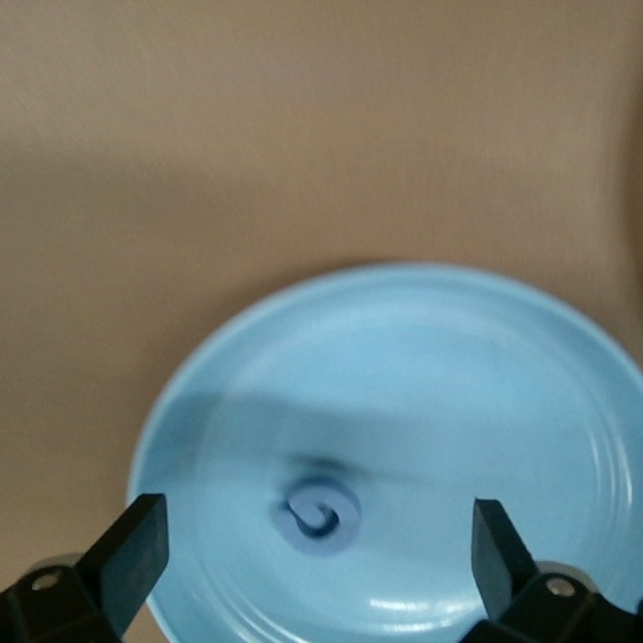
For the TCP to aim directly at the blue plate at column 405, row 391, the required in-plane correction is 2.9 cm right and 3.6 cm up.
